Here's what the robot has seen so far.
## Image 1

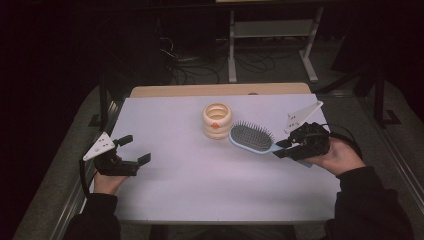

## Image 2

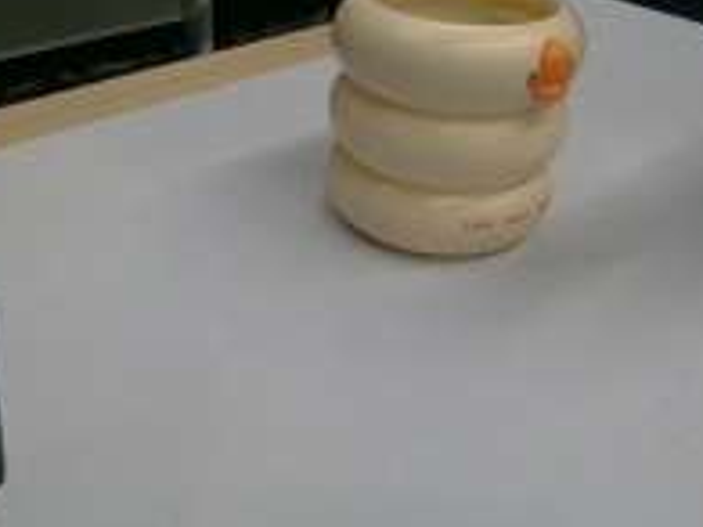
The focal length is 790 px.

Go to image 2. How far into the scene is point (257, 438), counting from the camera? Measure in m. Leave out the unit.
0.250
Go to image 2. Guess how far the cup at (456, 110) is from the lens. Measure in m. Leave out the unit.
0.300
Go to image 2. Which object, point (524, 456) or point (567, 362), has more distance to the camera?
point (567, 362)
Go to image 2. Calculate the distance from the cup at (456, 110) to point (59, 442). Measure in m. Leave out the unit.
0.184
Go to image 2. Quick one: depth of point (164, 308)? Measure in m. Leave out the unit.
0.302
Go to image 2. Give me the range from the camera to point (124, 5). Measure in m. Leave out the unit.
1.789
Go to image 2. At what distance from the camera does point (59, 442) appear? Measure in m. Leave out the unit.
0.242
